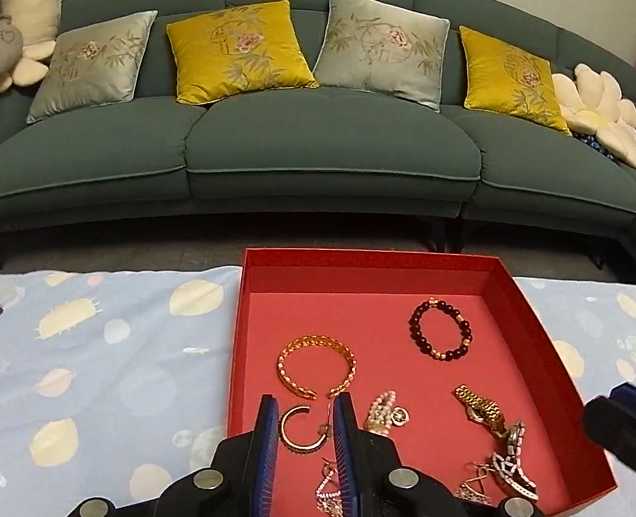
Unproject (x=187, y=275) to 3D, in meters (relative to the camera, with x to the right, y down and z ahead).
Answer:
(-0.130, 0.015, 0.361)

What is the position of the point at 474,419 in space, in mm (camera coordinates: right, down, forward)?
(119, 116, 246)

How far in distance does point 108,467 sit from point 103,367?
89 mm

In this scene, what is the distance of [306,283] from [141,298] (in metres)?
0.158

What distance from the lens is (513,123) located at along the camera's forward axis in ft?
3.380

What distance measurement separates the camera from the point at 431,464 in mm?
219

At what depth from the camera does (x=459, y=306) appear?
13.79 inches

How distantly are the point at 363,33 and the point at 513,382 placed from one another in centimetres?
115.6

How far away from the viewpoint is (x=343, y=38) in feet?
3.593

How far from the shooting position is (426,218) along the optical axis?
3.369 ft

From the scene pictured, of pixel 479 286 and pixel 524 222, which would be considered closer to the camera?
pixel 479 286

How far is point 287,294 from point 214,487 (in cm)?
28.0

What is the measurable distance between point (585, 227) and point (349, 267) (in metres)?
1.070

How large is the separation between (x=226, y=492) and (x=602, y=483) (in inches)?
9.86

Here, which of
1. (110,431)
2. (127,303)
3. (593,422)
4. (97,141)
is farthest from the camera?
(97,141)

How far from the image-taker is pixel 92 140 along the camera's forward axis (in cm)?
79.1

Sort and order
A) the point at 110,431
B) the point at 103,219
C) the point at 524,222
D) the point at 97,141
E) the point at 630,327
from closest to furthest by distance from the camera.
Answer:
1. the point at 110,431
2. the point at 630,327
3. the point at 97,141
4. the point at 103,219
5. the point at 524,222

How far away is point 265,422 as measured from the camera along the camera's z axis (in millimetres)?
94

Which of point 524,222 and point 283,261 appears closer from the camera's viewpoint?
point 283,261

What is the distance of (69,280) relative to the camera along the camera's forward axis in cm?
34.6

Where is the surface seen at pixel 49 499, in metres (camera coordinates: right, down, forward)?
(-0.182, 0.152, 0.166)

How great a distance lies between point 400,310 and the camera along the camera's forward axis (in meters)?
0.340

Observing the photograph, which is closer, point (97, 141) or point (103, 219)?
point (97, 141)
